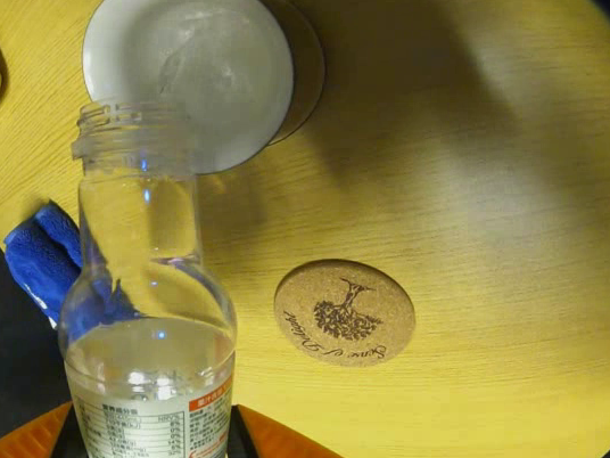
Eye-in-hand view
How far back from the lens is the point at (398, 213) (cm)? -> 17.1 cm
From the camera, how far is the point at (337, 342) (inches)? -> 8.6 in
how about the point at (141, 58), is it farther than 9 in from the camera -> no
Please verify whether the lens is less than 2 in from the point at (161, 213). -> no
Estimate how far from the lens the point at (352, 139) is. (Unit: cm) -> 15.9 cm
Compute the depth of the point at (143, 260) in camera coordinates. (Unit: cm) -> 8.8 cm
